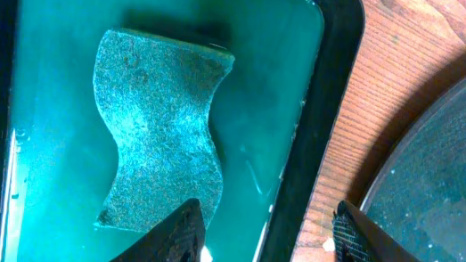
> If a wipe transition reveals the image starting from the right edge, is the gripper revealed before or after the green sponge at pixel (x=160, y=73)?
Before.
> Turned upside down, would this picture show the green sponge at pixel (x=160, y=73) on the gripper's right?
Yes.
